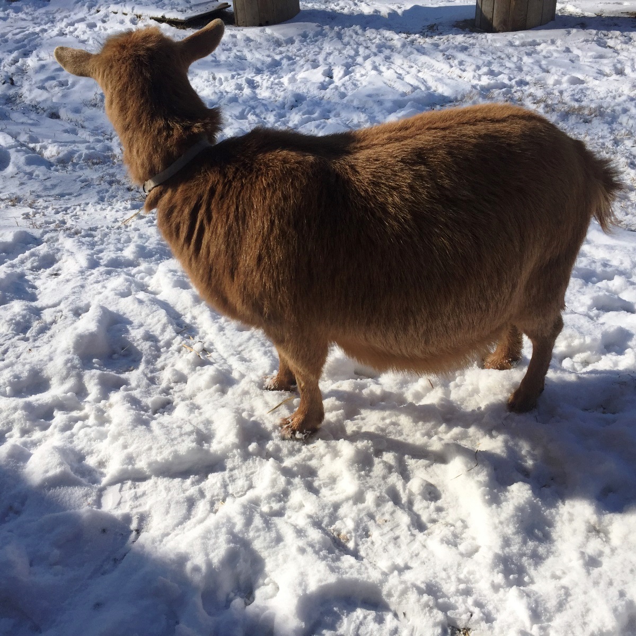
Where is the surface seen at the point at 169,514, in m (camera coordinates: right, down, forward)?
(-0.63, 0.84, 2.29)

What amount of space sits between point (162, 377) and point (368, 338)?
1.33m

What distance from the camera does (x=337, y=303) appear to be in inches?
93.3

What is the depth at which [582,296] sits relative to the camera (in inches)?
145

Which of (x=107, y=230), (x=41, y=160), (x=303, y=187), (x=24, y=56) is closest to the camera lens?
(x=303, y=187)

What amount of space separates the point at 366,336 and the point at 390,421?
2.15 feet

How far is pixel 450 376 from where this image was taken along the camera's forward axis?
10.4 ft

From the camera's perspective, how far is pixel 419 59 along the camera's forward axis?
24.4 ft

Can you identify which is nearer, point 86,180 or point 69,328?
point 69,328

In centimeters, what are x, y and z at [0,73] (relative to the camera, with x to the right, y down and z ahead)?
(-448, -345, 754)

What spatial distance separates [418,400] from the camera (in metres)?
3.05

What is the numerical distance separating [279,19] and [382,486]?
336 inches

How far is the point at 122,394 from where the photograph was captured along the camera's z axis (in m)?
2.91

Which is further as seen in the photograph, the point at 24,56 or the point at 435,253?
the point at 24,56

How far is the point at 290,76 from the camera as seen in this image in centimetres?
721

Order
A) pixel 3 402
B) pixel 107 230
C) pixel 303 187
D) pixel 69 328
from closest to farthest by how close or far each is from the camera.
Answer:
pixel 303 187
pixel 3 402
pixel 69 328
pixel 107 230

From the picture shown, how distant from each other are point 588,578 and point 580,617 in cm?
18

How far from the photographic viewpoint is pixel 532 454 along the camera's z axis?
2.65 meters

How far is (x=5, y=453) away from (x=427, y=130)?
2.44 m

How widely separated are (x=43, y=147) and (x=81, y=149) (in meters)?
0.38

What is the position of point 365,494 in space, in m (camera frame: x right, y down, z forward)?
(0.22, 0.80, 2.44)

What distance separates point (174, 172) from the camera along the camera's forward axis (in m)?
2.47
